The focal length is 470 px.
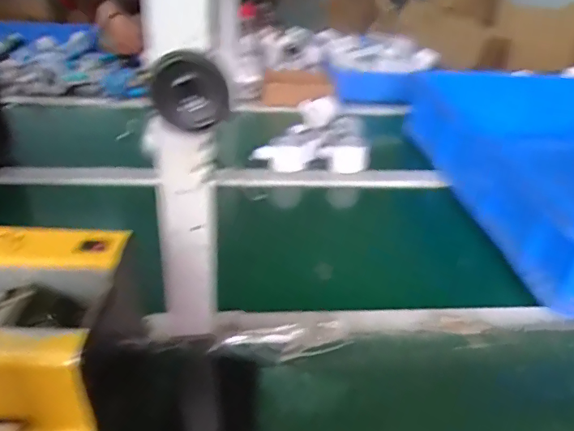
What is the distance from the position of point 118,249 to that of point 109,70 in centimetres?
91.5

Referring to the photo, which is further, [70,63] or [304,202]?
[70,63]

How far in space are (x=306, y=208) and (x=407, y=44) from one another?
599mm

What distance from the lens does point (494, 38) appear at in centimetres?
207.2

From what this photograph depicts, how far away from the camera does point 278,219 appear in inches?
31.22

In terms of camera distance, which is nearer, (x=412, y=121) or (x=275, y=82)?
(x=412, y=121)

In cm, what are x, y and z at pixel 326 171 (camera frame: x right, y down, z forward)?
(6.8, -7.7, 81.0)

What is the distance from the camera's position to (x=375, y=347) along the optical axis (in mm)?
438

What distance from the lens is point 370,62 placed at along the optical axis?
3.677ft

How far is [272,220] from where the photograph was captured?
780 mm

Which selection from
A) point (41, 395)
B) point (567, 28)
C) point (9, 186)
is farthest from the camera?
point (567, 28)

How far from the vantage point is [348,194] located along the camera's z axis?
84.5 cm

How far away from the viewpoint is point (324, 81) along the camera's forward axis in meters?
1.175

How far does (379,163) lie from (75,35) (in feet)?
5.355

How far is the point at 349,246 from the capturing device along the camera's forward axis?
0.608 meters

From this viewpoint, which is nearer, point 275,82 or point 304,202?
point 304,202

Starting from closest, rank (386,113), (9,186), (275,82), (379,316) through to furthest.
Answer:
(379,316)
(9,186)
(386,113)
(275,82)

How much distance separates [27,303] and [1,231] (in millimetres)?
60

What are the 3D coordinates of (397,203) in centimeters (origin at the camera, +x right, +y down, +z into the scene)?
(20.3, -2.2, 85.4)

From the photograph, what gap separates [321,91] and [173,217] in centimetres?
88.7

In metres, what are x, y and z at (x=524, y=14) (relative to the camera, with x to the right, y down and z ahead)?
(1.019, -0.866, 2.004)

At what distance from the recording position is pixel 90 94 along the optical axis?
43.29 inches

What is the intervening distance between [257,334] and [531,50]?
2079 millimetres
